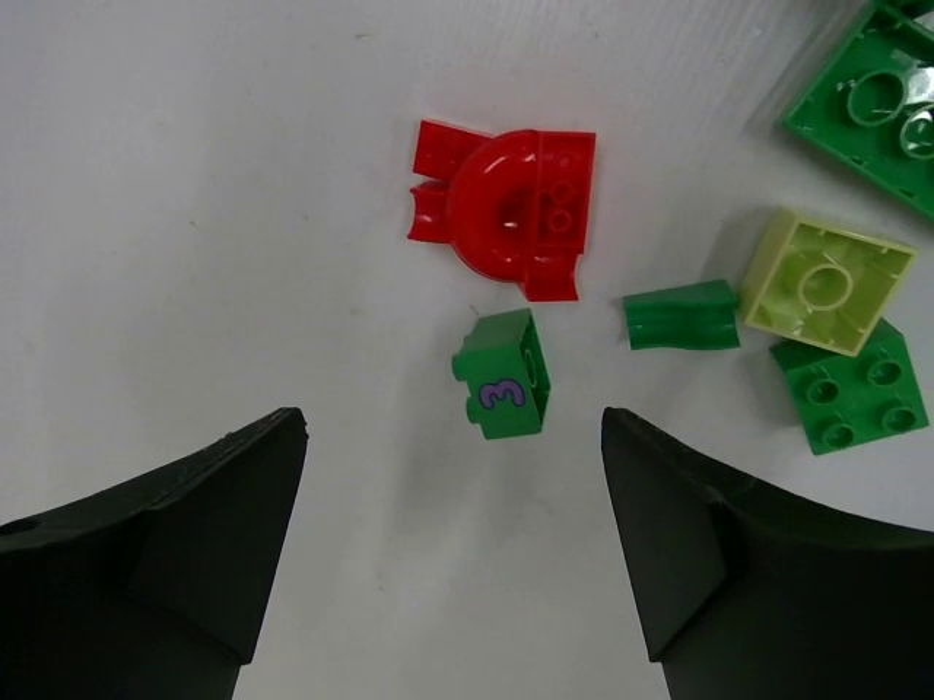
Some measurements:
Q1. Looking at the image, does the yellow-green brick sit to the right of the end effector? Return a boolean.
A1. true

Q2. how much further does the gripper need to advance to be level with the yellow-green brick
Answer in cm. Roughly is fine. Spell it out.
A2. three centimetres

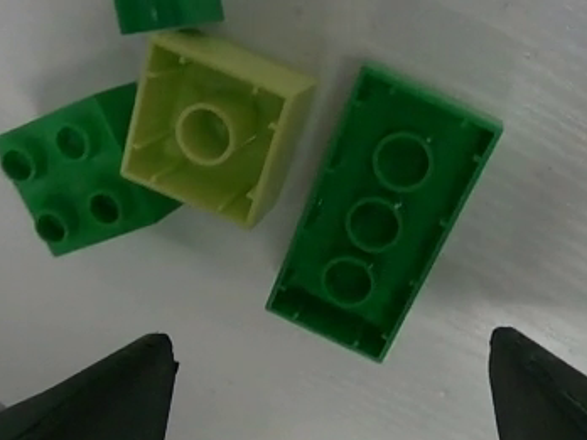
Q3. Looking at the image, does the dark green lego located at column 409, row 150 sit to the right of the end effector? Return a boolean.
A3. true

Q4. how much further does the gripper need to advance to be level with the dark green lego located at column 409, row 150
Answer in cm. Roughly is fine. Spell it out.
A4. three centimetres

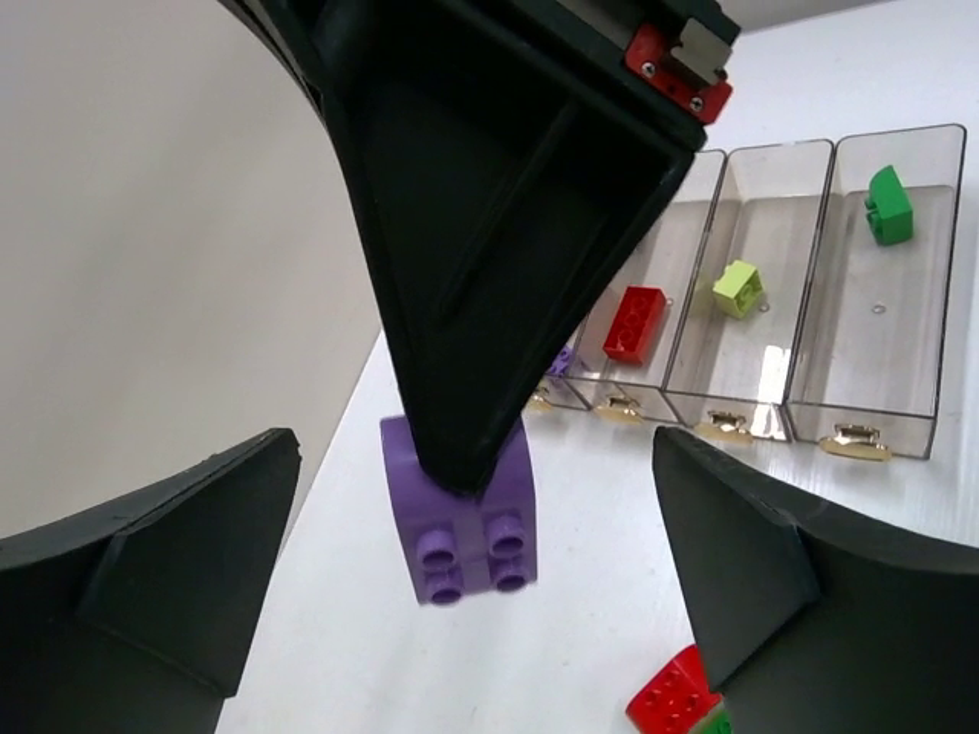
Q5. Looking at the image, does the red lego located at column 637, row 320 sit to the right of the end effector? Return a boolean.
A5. true

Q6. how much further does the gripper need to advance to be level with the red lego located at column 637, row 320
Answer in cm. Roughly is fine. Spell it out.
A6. twenty-seven centimetres

